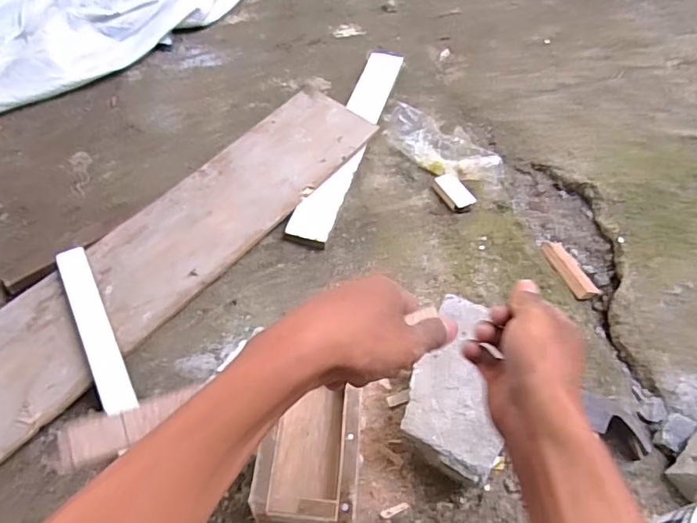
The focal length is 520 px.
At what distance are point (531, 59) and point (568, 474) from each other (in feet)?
3.407

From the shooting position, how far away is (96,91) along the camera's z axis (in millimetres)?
1037

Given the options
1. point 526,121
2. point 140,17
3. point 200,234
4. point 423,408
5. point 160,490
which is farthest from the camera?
point 140,17

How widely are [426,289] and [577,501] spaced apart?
19.23 inches

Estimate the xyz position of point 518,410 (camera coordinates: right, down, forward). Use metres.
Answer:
(0.107, 0.094, 0.326)

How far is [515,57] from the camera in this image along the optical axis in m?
1.126

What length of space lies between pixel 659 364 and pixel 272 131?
2.280 ft

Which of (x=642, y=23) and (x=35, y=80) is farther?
(x=642, y=23)

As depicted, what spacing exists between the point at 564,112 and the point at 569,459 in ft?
2.882

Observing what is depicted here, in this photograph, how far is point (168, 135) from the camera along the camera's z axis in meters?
0.961

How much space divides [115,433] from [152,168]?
2.308 feet

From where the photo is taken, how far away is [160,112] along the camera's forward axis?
99.6 cm

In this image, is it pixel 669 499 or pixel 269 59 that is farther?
pixel 269 59

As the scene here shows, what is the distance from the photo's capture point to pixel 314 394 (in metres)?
0.572

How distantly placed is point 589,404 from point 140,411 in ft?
1.810

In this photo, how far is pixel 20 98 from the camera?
3.310 ft

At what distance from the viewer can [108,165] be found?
91.7cm

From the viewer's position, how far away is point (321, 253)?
0.802 m

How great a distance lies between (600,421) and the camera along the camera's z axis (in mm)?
627

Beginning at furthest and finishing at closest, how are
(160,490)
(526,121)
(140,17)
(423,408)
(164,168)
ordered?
(140,17) → (526,121) → (164,168) → (423,408) → (160,490)

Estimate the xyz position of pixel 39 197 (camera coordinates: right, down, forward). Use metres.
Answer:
(-0.517, -0.106, 0.866)

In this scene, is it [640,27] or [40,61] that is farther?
[640,27]

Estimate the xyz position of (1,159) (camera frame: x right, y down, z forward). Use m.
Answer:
(-0.620, -0.182, 0.925)
